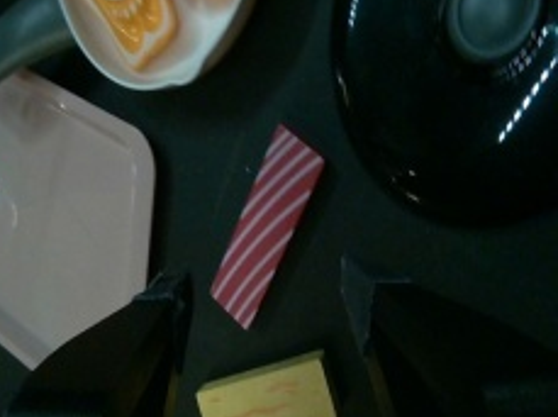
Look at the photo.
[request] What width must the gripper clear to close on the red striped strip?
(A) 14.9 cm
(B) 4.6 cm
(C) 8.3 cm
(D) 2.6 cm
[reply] D
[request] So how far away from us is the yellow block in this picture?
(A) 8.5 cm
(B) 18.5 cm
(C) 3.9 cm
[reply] B
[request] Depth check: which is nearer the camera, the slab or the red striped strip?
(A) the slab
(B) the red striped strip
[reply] B
